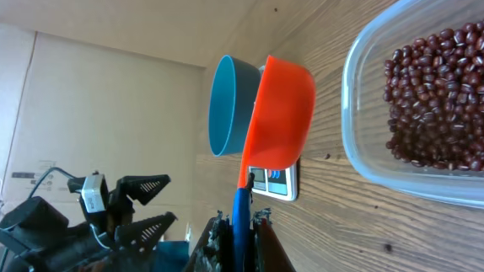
How far does the TCP still need to travel forward to reach the level of the blue bowl at pixel (236, 79), in mm? No need to be exact.
Answer:
307 millimetres.
How far back from the lens is the scale at pixel (276, 183), in mm? No need to be exact.
Answer:
428 millimetres.
Sighting down the gripper, is the blue bowl at pixel (236, 79) within 50 millimetres of that line? Reply YES or NO.
Answer:
YES.
